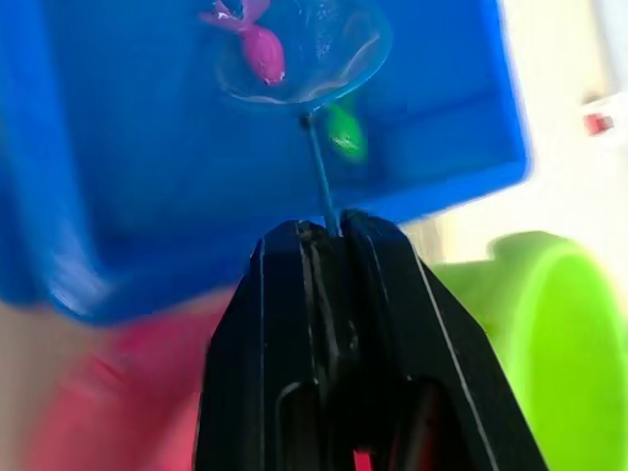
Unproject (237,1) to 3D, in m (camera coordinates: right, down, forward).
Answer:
(-0.033, -0.101, 0.201)

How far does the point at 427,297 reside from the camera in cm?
6.7

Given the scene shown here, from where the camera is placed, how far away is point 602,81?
1.870 feet

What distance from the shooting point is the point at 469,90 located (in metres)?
0.23

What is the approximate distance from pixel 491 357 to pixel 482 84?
19.1cm

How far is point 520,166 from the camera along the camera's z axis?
223 mm

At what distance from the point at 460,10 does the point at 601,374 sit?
7.20 inches

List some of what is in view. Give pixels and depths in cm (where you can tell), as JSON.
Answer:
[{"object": "pink fish", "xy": [256, 43], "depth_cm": 19.3}, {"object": "net", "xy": [302, 45]}]

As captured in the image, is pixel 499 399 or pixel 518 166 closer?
pixel 499 399

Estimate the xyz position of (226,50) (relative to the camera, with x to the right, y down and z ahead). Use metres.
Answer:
(-0.037, -0.078, 0.197)

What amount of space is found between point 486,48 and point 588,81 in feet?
1.32

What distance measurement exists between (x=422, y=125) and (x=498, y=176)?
4.7 cm

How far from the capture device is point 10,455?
0.15m

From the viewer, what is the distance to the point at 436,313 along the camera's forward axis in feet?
0.21

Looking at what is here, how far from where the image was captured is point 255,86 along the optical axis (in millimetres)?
191

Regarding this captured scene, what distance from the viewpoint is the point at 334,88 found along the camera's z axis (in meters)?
0.17
